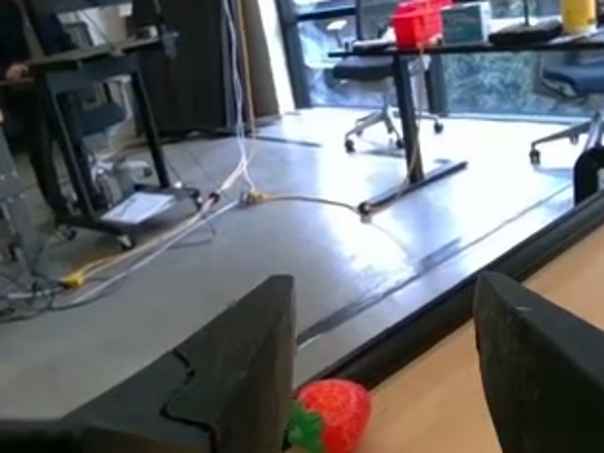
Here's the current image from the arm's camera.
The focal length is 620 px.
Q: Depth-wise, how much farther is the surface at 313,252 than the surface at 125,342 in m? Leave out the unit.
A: 0.43
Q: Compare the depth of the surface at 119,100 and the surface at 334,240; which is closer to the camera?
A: surface at 334,240
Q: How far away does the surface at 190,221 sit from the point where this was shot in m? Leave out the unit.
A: 3.33
